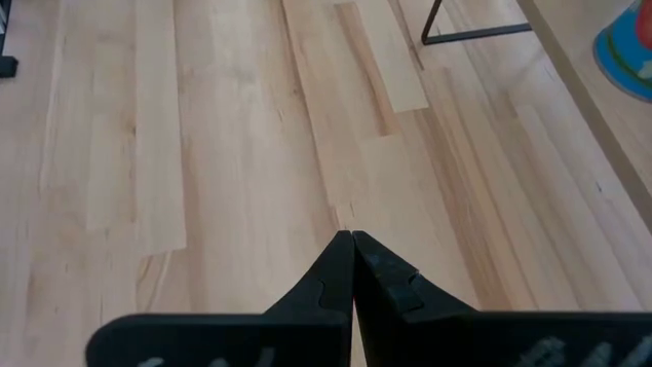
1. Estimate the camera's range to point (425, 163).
about 348 mm
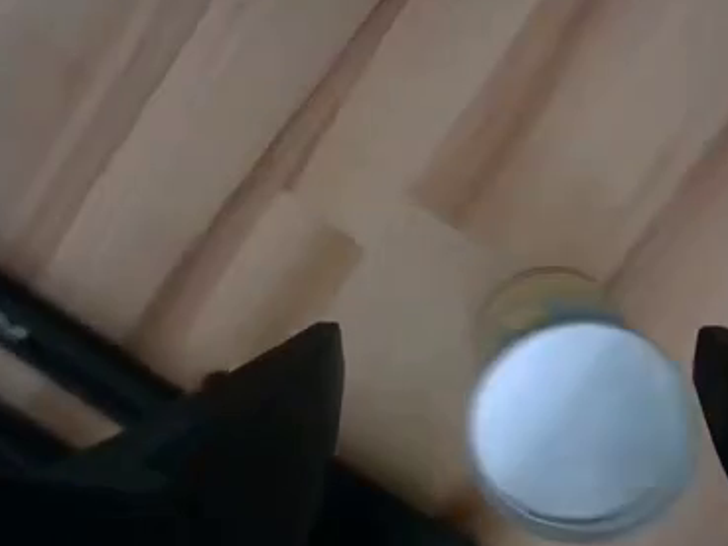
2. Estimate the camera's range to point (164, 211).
about 295 mm
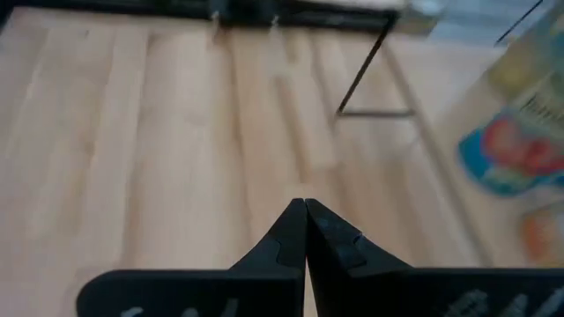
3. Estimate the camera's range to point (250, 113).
about 426 mm
